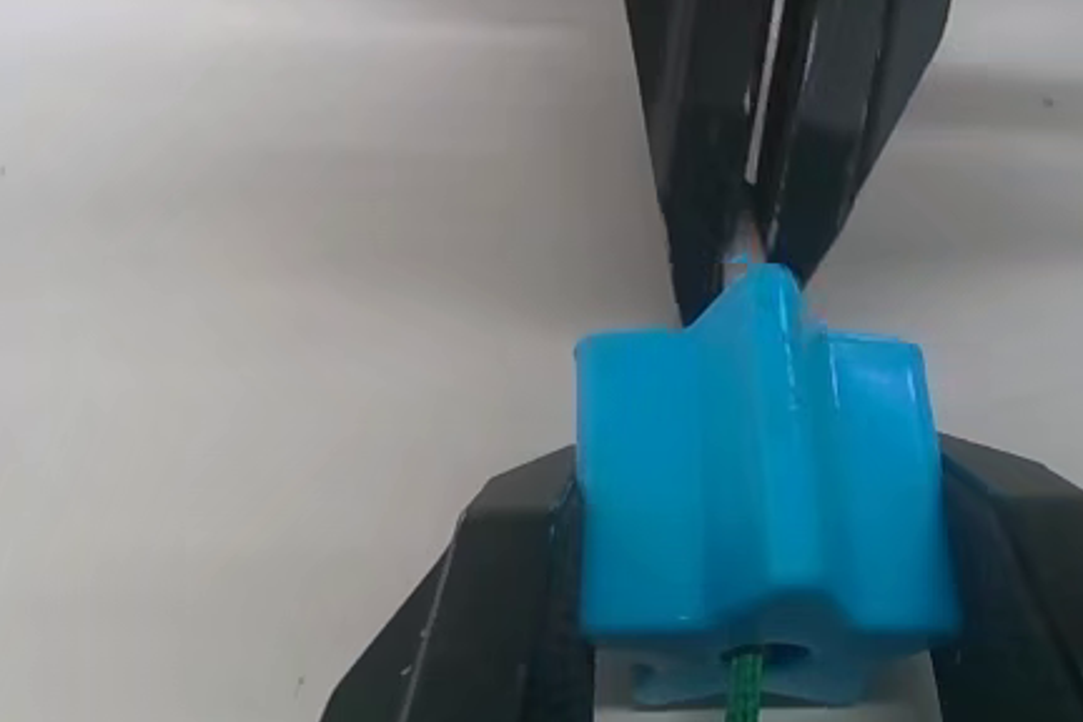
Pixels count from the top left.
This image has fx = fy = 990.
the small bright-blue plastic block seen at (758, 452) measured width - 1.2 in.
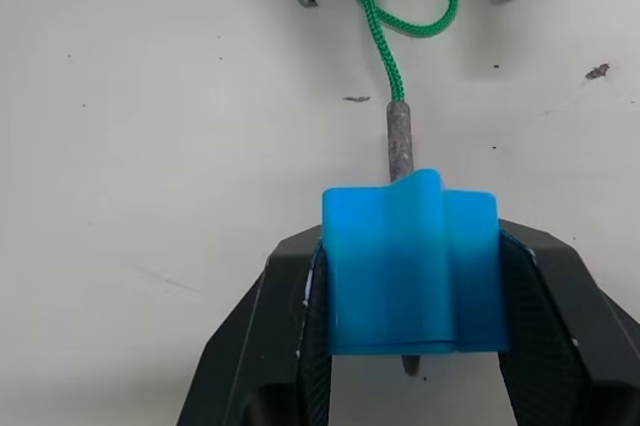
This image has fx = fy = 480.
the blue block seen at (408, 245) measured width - 1.1 in.
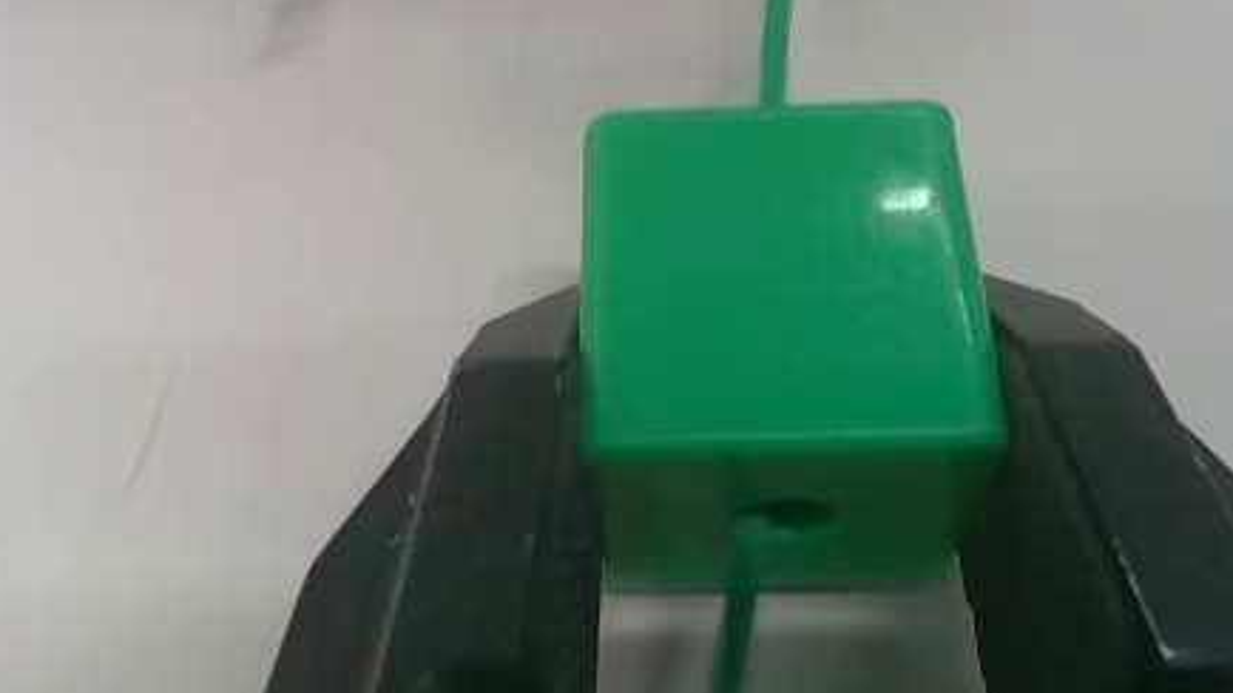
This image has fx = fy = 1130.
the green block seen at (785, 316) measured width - 1.1 in.
